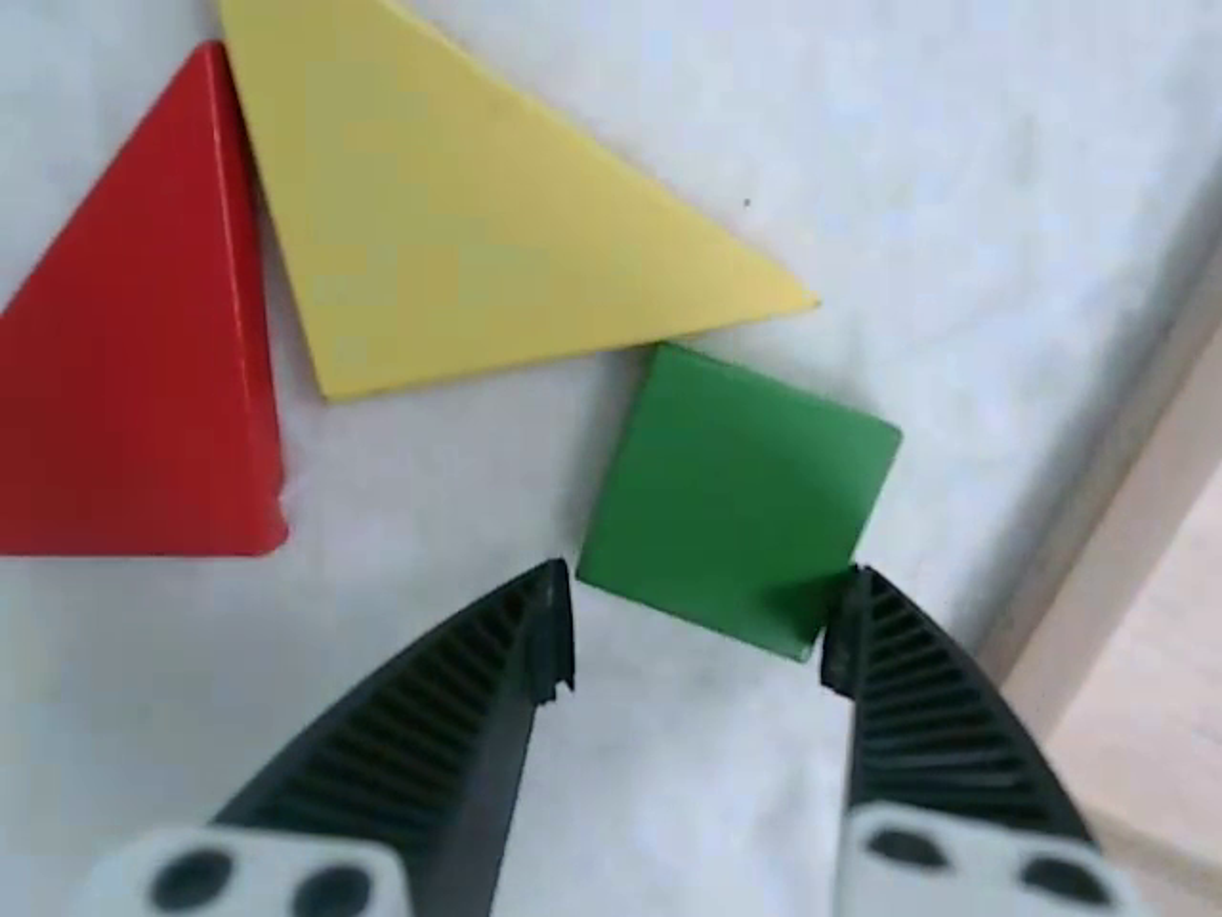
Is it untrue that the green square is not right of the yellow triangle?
yes
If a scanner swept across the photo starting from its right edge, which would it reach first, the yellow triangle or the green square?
the green square
